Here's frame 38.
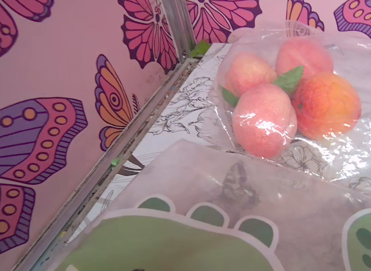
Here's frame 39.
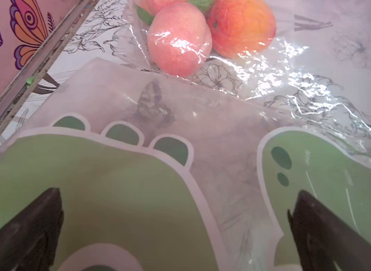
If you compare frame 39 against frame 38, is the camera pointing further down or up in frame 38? up
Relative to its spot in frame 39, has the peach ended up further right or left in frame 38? right
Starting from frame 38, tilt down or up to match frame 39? down
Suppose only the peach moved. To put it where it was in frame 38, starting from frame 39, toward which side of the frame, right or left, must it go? right
